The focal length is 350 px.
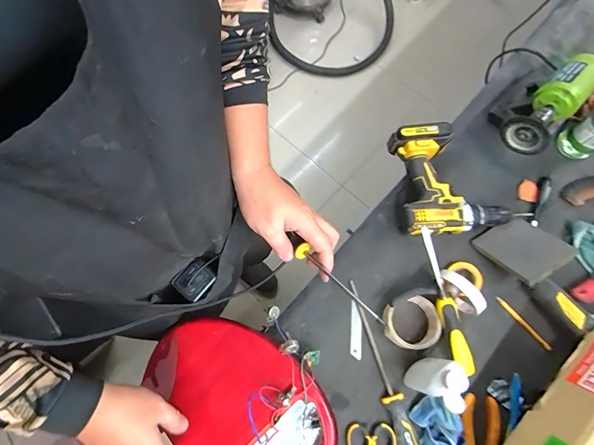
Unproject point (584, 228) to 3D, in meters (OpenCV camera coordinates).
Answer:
(0.518, 0.011, 0.657)

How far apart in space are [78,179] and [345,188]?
55.40 inches

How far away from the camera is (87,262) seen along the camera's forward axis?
27.9 cm

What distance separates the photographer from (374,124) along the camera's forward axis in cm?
163.8

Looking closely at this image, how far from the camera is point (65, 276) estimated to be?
27.5 cm

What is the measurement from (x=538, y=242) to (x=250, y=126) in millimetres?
536

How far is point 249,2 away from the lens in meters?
0.379

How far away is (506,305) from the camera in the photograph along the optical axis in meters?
0.639

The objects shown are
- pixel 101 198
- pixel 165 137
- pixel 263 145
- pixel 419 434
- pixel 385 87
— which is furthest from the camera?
pixel 385 87

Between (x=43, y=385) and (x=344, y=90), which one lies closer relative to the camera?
(x=43, y=385)

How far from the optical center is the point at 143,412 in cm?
39.4

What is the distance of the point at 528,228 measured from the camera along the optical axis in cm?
64.9

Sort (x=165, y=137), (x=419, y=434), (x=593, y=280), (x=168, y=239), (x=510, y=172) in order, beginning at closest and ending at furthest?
1. (x=165, y=137)
2. (x=168, y=239)
3. (x=419, y=434)
4. (x=593, y=280)
5. (x=510, y=172)

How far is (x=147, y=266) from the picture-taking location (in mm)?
360

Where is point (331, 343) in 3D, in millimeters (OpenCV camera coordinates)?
(59, 214, 614)

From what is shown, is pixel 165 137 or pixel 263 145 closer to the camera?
pixel 165 137

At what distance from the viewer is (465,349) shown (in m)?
0.575

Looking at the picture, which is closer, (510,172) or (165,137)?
(165,137)

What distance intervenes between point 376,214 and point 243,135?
35.6cm

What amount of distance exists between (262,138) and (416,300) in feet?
1.351

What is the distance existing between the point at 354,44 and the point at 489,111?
3.931ft

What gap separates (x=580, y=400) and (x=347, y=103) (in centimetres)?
145.3

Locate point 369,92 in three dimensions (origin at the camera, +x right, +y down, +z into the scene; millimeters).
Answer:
(344, -622, 1676)
